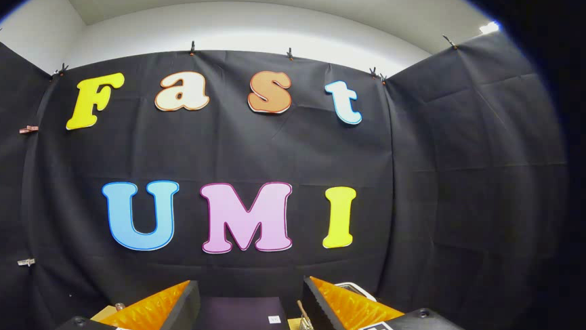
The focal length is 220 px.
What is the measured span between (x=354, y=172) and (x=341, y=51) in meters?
1.024

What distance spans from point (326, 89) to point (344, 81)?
0.174 metres

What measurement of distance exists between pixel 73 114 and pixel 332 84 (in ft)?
4.689

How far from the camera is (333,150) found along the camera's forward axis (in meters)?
1.090

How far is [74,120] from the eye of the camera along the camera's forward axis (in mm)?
682

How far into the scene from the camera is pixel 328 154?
1074mm

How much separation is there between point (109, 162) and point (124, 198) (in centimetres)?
20.6

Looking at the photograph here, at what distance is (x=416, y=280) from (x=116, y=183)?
1587mm

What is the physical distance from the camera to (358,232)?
3.372ft

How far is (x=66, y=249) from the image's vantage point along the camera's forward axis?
52.8 cm

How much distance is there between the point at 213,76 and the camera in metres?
0.984

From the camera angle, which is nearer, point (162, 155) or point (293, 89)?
point (162, 155)

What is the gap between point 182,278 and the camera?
71.4 cm

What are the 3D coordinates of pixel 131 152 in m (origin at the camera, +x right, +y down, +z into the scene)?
(-0.683, -0.088, 0.776)

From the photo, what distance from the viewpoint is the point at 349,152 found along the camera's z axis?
1.125 metres

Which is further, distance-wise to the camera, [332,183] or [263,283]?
[332,183]

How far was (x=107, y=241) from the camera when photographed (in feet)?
2.091

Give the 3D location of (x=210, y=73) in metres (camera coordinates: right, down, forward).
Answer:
(-0.387, -0.547, 0.985)

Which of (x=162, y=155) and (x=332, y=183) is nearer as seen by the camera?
(x=162, y=155)

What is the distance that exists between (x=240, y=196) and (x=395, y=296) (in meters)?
1.064

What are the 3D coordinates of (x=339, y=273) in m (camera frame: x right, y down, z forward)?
(0.252, 0.585, 0.943)
